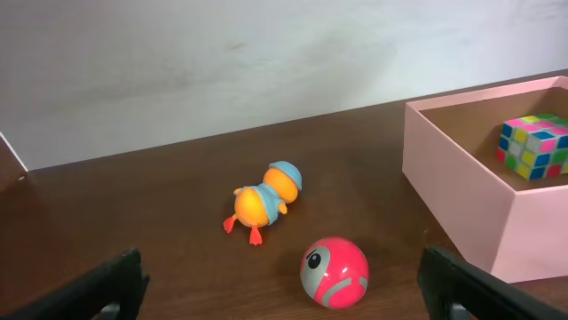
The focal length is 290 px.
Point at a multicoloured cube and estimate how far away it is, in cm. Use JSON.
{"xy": [533, 140], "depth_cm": 32.1}
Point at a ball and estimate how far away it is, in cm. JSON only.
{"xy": [334, 271], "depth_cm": 22.4}
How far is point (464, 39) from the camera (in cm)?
57.3
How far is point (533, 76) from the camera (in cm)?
61.1
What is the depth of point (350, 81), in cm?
59.8
